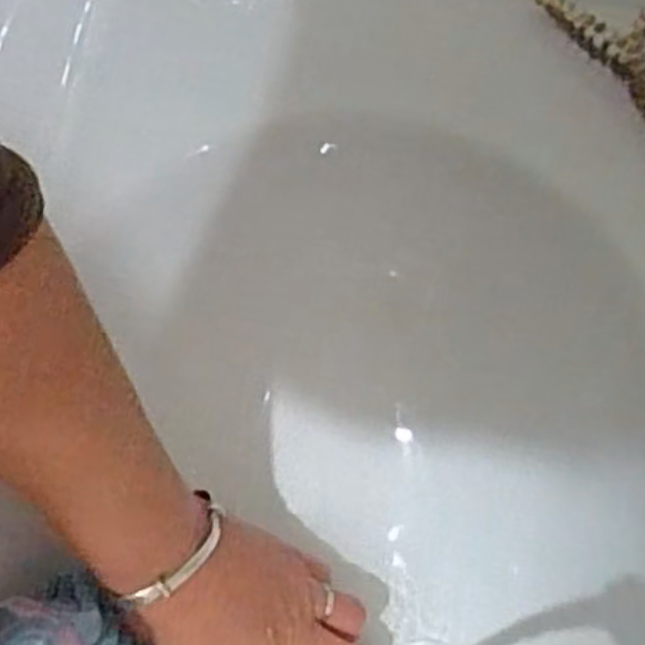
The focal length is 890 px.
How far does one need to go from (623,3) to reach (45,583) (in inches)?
14.85

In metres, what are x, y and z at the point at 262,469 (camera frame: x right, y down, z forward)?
(-0.032, 0.079, 0.475)

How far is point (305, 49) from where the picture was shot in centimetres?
43.6

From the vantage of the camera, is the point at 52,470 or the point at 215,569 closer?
the point at 52,470

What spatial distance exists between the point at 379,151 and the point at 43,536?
234 mm

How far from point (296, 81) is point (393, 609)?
0.892 ft

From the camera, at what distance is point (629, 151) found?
419mm

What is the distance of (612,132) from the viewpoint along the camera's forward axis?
0.42 m

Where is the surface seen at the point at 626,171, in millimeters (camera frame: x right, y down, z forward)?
(143, -71, 419)

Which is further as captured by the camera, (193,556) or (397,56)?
(397,56)

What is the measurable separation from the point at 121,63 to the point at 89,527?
0.23 meters

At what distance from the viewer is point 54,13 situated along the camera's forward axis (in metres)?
0.44

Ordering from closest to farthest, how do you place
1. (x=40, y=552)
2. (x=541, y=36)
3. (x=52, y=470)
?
(x=52, y=470) → (x=40, y=552) → (x=541, y=36)

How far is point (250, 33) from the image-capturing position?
439 mm

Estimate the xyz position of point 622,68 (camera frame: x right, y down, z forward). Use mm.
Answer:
(141, -120, 419)

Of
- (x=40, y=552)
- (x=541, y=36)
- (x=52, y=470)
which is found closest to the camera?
(x=52, y=470)

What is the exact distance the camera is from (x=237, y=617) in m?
0.39

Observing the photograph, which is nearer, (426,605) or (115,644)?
(115,644)

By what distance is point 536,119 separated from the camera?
429 millimetres

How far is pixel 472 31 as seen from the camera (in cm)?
43.6

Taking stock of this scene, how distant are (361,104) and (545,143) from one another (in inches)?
3.58

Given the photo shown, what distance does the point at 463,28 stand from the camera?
43.5 cm

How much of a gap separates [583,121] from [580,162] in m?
0.02
